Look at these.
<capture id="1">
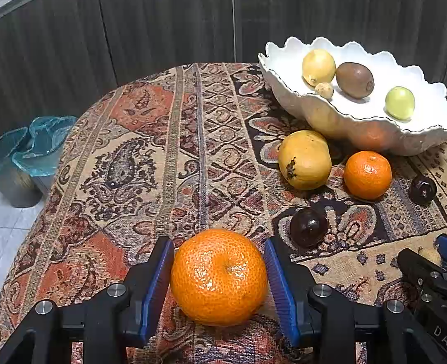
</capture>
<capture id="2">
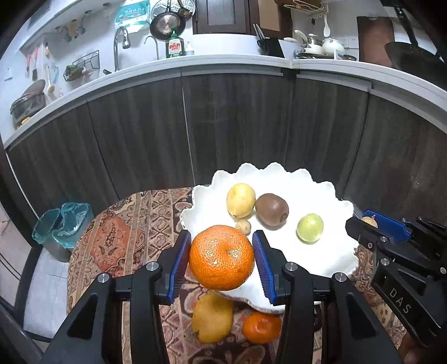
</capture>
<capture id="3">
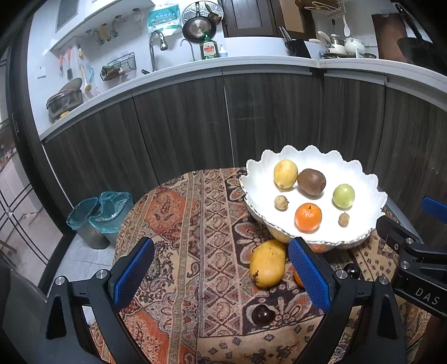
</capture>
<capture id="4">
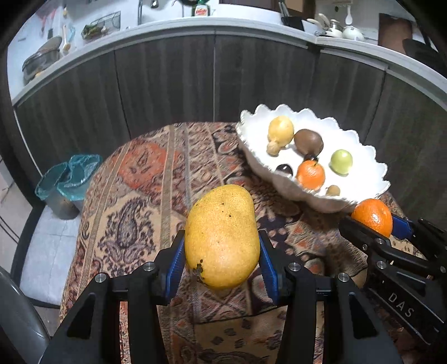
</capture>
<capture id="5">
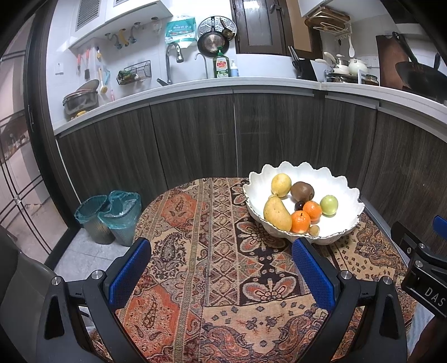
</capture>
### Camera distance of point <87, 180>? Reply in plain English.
Its depth is about 93.3 cm.

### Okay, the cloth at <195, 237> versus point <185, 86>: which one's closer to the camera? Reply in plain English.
The nearer one is the cloth at <195, 237>.

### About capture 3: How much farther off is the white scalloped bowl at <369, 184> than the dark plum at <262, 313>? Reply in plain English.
Depth difference is 9.7 cm.

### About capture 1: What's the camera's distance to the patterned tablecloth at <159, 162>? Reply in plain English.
The camera is 24.6 cm from the patterned tablecloth at <159, 162>.

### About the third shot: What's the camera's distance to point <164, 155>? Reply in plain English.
Roughly 77.4 cm.

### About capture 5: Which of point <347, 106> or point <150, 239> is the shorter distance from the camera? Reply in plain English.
I'd say point <150, 239>.

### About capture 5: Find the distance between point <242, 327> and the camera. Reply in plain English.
It's 18.2 cm away.

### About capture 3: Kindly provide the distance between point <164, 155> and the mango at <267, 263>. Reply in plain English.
I'd say 71.2 cm.

